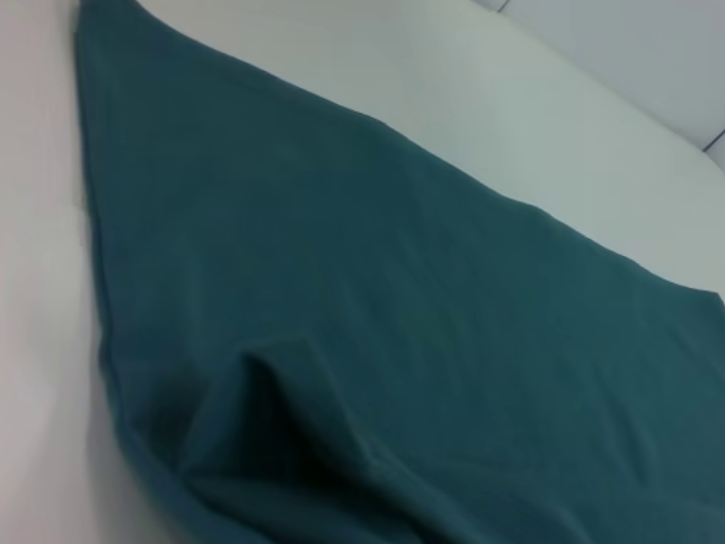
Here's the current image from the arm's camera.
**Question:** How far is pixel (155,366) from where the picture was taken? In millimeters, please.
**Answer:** 283 millimeters.

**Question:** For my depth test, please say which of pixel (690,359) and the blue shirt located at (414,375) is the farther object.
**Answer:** Pixel (690,359).

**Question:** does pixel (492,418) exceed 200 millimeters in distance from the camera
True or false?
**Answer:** True.

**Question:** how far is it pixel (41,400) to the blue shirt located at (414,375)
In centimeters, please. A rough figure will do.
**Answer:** 17 centimeters.

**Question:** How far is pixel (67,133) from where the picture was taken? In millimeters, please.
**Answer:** 348 millimeters.

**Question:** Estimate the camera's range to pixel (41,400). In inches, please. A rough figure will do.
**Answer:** 10 inches.

